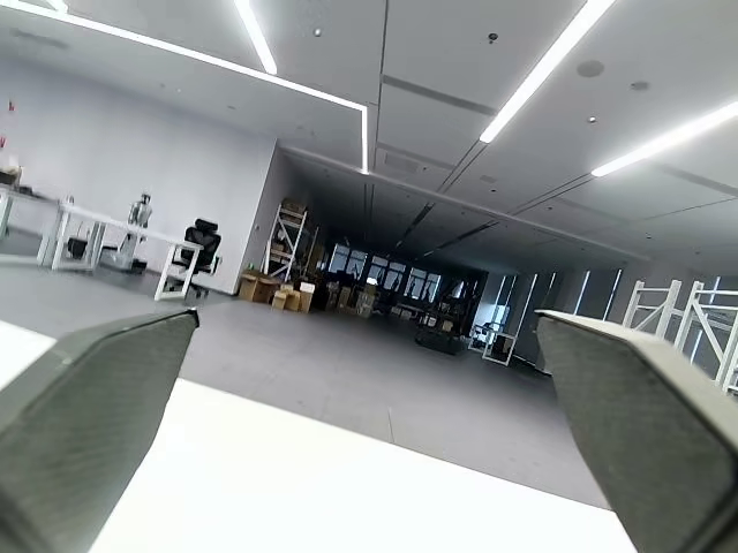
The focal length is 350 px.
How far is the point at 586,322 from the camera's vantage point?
2.97 inches

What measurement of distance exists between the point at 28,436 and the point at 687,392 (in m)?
0.09

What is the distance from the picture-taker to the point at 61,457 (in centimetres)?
5.1

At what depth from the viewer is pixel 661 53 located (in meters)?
1.79

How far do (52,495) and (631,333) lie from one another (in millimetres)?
97

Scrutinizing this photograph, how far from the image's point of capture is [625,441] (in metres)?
0.06

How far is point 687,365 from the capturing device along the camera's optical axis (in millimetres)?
55

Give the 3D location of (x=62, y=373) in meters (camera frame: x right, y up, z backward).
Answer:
(-0.043, -0.011, -0.050)

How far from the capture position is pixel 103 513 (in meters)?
0.06

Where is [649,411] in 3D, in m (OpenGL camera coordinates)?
(0.045, -0.018, -0.055)

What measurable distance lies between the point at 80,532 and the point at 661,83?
284.1 centimetres

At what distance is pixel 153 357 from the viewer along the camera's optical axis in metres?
0.08

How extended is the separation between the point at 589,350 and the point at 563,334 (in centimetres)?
1.2

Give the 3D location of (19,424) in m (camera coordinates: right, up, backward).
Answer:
(-0.043, -0.016, -0.043)

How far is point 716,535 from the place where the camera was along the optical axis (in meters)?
0.04

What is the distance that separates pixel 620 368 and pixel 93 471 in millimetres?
91

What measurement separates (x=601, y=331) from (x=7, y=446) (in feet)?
0.31

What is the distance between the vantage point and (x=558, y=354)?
85 millimetres
